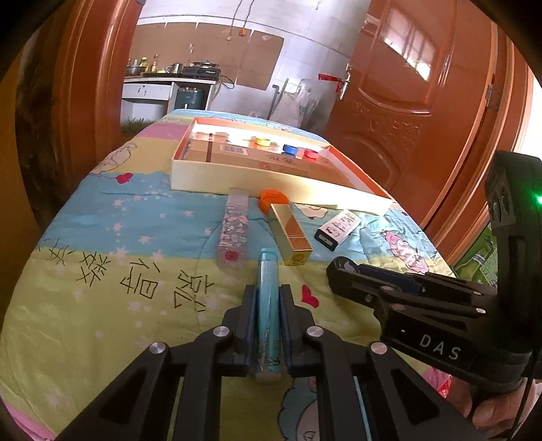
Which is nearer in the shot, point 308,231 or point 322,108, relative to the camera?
point 308,231

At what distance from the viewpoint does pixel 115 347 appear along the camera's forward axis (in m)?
0.076

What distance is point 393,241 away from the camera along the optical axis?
9.64 inches

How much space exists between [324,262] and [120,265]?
0.526 feet

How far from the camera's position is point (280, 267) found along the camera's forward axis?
0.523ft

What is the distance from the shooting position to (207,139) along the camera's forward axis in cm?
31.7

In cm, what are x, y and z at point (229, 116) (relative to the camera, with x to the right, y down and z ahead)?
(-12.4, -38.0, 56.9)

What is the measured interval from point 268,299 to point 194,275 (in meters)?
0.054

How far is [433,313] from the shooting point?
6.8 cm

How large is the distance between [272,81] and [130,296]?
90.87 inches

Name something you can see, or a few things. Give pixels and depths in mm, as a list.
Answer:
- long teal box (268, 271): 124 mm

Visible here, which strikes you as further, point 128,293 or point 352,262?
point 352,262

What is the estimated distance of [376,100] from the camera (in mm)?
696

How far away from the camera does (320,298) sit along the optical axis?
14.6cm

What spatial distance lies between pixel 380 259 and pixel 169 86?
1785mm

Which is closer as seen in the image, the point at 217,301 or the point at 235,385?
the point at 235,385

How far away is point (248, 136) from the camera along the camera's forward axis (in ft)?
1.242

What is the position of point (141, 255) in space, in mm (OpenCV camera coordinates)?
(-88, 13, 124)
